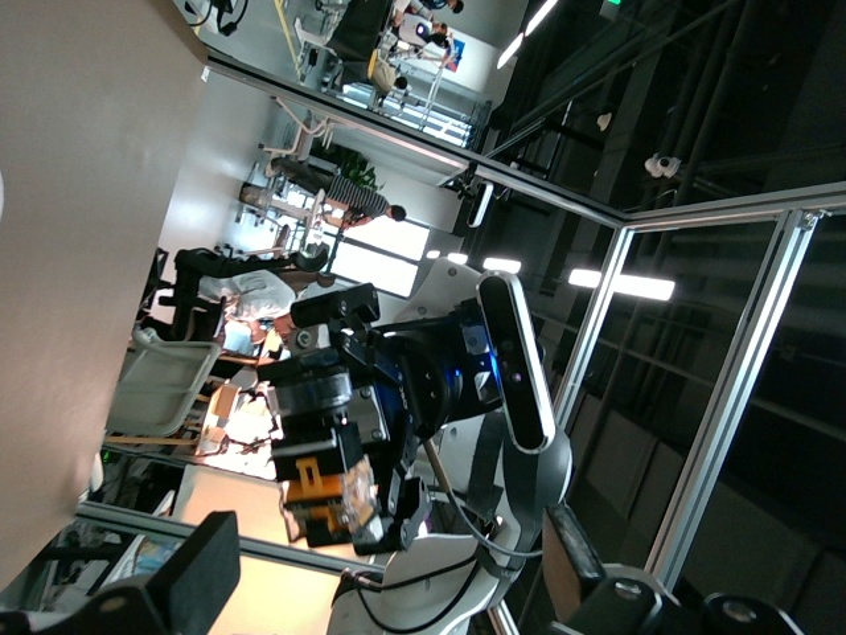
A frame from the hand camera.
Quick check: fingertips to the switch @ (324,496), along the approach axis, how far? Write numbers in words. Six centimetres.
Within 2.4 centimetres, is the end effector aimed at the switch @ (324,496)? No.
